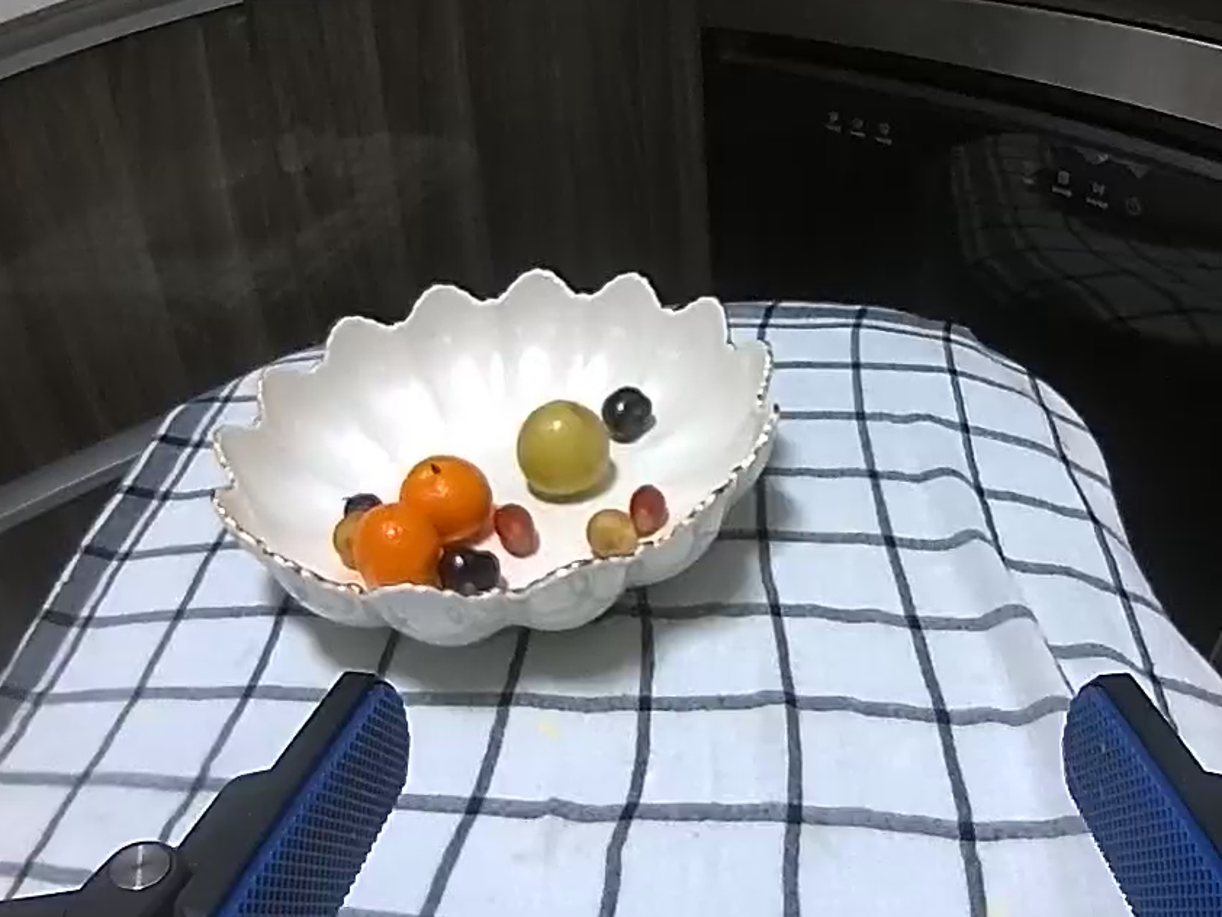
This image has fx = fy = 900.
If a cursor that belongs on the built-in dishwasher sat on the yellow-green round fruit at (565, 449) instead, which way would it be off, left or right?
Left.
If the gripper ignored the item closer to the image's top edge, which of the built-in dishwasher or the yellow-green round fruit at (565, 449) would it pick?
The yellow-green round fruit.
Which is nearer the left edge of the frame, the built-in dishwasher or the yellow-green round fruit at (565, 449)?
The yellow-green round fruit.
